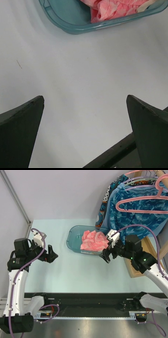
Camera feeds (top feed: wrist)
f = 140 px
Q1. Is the arm lined up on the shorts @ x=114, y=5, give or take 3.5 centimeters? Return a boolean.
A1. false

Q2. The shorts @ x=114, y=5 — how far ahead of the fingertips along the approach axis?
A2. It's 29.8 centimeters.

